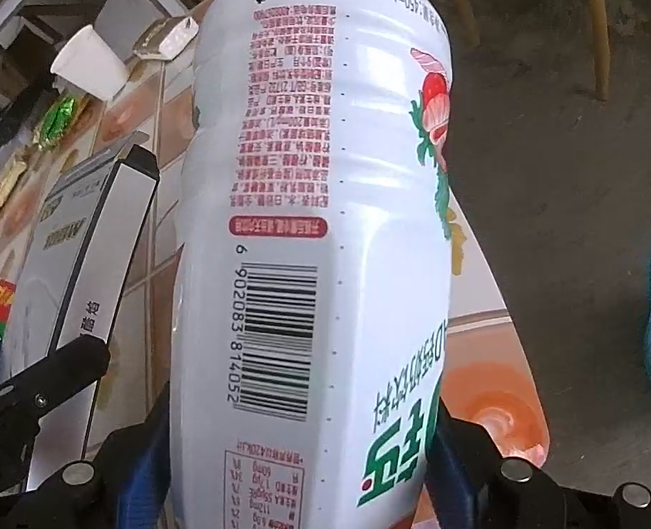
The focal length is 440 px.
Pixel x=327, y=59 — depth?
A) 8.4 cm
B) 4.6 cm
A
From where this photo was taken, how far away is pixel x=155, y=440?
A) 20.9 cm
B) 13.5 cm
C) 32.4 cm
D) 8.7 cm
D
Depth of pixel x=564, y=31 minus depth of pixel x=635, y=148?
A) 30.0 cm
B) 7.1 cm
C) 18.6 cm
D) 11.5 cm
C
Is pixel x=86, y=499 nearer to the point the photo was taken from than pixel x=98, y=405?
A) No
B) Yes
B
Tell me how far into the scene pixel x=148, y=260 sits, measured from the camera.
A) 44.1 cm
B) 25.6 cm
B
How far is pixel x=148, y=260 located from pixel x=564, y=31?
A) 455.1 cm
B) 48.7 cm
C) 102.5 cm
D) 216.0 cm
C
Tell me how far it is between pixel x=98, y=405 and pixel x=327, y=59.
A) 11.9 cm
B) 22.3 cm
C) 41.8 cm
B
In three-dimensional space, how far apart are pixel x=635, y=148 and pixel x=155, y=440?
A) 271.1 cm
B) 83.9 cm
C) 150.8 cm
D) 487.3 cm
B
